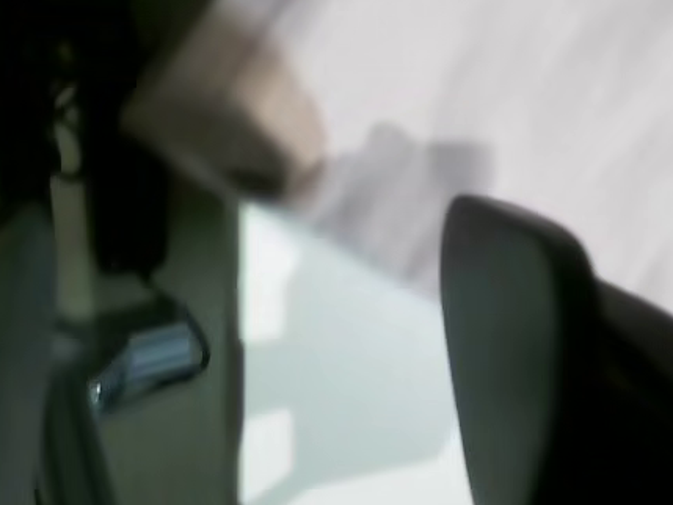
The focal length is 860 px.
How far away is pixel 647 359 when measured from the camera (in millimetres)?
77

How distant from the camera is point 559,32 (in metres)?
0.146

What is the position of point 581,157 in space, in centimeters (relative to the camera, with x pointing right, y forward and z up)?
(4.4, 16.3, 1.7)

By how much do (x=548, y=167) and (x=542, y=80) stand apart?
0.057ft

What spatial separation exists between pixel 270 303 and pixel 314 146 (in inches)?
1.18

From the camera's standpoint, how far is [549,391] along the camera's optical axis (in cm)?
8.4

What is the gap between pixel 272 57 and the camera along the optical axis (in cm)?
12.6

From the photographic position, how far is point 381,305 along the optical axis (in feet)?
0.531

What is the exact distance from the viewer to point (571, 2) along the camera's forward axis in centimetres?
14.4

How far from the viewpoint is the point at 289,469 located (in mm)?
176

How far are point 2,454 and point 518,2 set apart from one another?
10.2 centimetres

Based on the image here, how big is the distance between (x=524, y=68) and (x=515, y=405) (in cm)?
7.3

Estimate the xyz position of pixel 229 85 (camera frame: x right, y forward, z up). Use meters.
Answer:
(-0.016, 0.126, 0.025)

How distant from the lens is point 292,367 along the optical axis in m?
0.161

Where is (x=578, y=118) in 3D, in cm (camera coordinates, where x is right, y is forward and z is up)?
(4.2, 15.8, 2.4)

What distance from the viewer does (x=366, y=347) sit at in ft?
0.545
